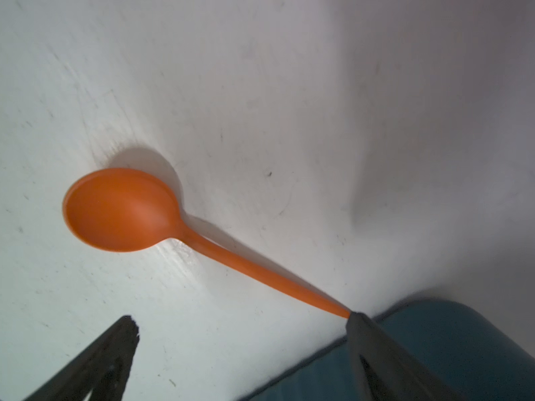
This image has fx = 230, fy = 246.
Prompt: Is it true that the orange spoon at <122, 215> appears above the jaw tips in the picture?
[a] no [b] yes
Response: [b] yes

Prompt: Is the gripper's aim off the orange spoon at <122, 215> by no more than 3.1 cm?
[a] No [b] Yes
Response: [a] No

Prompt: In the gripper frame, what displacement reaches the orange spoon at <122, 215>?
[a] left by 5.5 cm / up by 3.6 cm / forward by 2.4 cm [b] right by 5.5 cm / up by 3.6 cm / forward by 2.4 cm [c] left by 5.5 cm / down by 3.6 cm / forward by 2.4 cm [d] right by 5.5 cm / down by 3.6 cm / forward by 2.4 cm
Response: [a] left by 5.5 cm / up by 3.6 cm / forward by 2.4 cm

